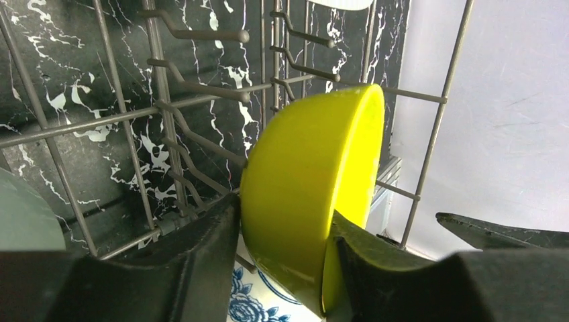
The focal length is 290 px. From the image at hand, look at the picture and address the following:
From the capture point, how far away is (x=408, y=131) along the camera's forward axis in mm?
682

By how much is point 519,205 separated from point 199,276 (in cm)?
74.1

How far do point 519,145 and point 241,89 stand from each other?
56.6 cm

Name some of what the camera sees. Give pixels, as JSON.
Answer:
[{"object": "upright tines", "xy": [201, 33]}]

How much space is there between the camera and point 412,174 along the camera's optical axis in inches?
28.80

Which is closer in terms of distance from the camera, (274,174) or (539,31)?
(274,174)

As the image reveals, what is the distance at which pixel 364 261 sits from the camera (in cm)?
6.2

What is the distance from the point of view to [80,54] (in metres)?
0.176

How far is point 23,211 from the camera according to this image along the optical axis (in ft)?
0.345

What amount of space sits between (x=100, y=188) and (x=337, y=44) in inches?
12.45

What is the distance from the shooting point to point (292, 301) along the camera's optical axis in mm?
181

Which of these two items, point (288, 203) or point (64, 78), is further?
point (64, 78)

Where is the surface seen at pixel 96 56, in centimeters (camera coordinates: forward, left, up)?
(18.3, 11.6, 6.9)

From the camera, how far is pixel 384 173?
700 millimetres

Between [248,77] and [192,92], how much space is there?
0.064 metres

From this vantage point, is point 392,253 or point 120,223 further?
point 120,223

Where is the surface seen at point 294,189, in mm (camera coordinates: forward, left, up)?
(105, -6, -9)

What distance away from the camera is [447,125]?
61.8 cm
